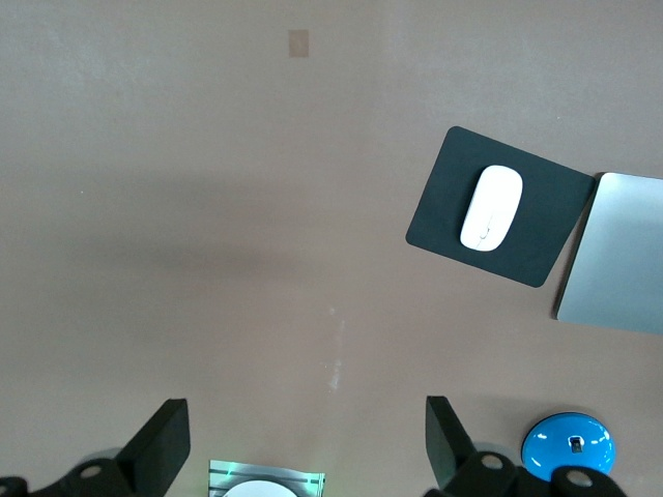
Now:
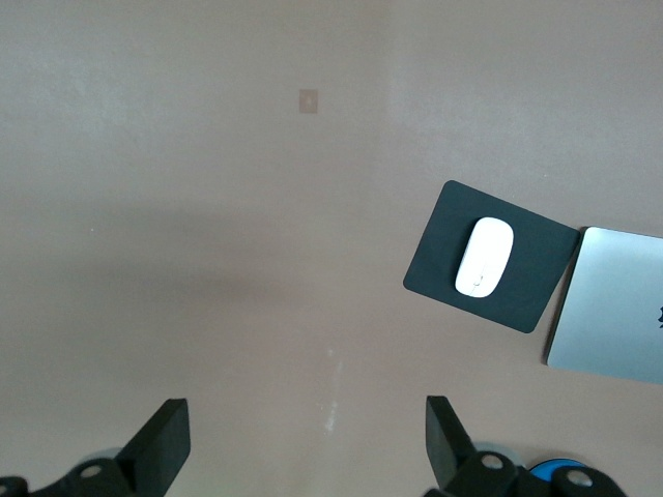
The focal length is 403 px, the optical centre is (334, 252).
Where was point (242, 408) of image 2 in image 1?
[246, 368]
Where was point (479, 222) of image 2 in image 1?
[485, 170]
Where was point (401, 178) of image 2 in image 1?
[401, 126]
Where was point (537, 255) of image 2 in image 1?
[547, 204]
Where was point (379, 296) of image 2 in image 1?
[381, 252]
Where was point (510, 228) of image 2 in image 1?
[519, 176]
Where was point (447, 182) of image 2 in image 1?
[450, 128]
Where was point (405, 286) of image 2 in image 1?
[408, 241]
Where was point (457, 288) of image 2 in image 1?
[462, 242]
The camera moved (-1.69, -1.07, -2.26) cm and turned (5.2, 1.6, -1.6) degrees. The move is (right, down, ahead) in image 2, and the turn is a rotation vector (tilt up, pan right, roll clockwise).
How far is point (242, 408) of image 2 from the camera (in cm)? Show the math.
Same point in image 1: (246, 368)
Lens distortion: small
Corrected for the turn = (246, 368) rotated by (-5.2, -1.6, 1.6) degrees = (227, 407)
Shift in x = 227 - 242 = -15 px
Pixels from centre = 227 - 334 = -107 px
Depth = (focal length * move right - pixels from centre * move ahead) / shift = (403 * (-1.69) - (-107) * (-2.26)) / (-15) = (-681.07 - 241.82) / (-15) = -922.89 / (-15) = 61.5 cm
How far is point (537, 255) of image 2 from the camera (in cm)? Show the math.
Same point in image 1: (547, 204)
Lens distortion: small
Corrected for the turn = (547, 204) rotated by (-5.2, -1.6, 1.6) degrees = (532, 247)
Shift in y = 247 - 255 = -8 px, too small to triangulate
Depth: about 56.0 cm
